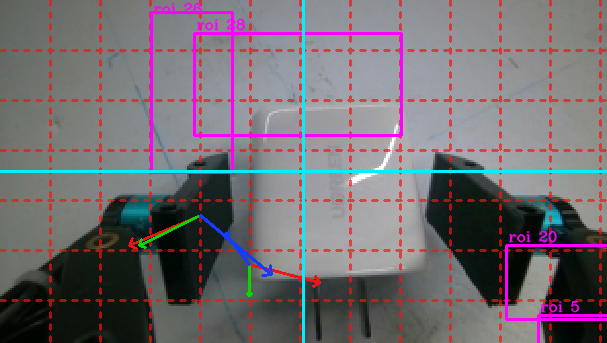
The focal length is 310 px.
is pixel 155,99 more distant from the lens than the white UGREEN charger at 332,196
Yes

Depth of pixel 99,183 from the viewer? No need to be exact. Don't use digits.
Eleven centimetres

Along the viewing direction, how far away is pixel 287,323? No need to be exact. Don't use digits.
Ten centimetres

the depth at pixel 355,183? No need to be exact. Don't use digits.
Eight centimetres

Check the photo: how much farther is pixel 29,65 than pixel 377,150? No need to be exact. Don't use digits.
Five centimetres

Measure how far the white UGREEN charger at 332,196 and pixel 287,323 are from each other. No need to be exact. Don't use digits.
Four centimetres

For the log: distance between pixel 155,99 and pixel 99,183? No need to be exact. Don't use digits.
Four centimetres

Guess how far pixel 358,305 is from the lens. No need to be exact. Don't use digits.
Ten centimetres

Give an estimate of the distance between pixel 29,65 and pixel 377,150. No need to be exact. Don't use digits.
Fifteen centimetres

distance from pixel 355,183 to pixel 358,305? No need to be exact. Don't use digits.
Four centimetres

